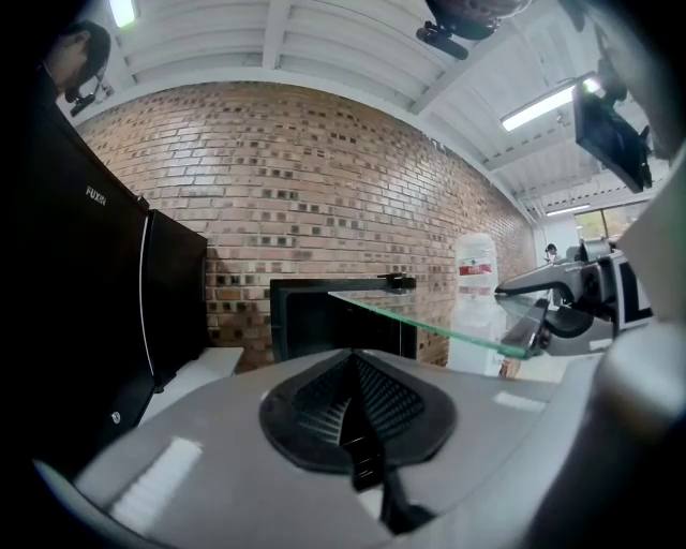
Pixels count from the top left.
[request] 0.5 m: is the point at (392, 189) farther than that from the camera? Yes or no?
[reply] Yes.
